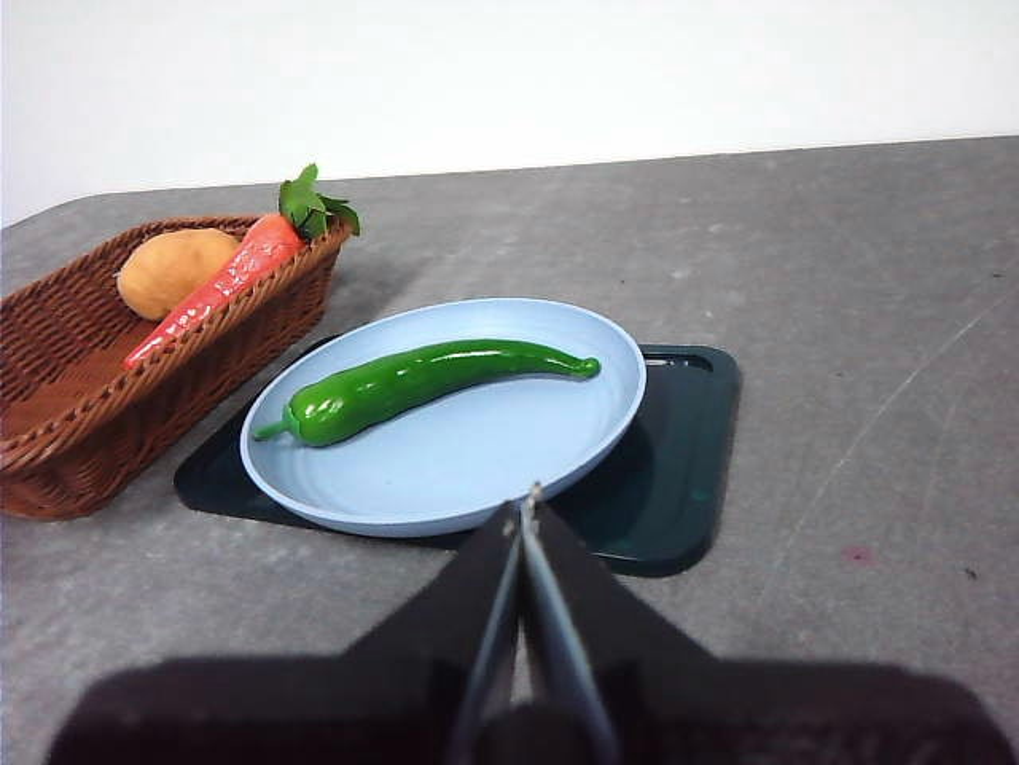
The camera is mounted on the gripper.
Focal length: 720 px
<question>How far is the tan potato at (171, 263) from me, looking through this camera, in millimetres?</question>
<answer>491 mm</answer>
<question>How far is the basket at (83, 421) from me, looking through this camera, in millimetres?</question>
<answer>320 mm</answer>
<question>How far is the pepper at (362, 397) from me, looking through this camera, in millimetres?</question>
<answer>367 mm</answer>
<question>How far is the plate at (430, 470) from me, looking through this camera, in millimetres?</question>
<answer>344 mm</answer>
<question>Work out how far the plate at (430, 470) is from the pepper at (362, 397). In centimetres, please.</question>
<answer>5.6 cm</answer>
